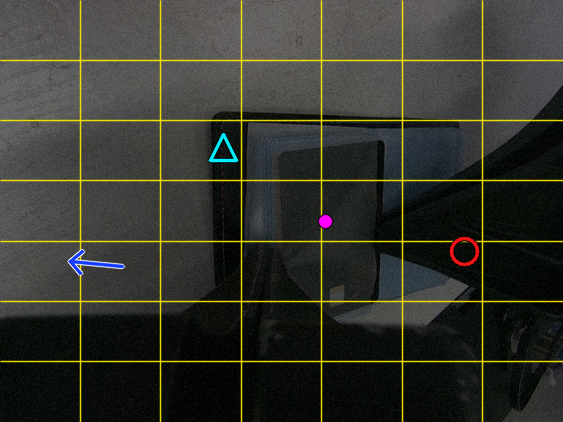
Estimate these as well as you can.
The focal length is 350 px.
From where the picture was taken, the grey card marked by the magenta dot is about 6 in away.
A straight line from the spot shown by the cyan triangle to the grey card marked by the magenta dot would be 2 in long.
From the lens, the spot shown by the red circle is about 6 in away.
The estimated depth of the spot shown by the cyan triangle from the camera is 5 in.
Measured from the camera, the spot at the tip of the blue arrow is 5 in away.
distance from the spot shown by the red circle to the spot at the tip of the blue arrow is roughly 6 in
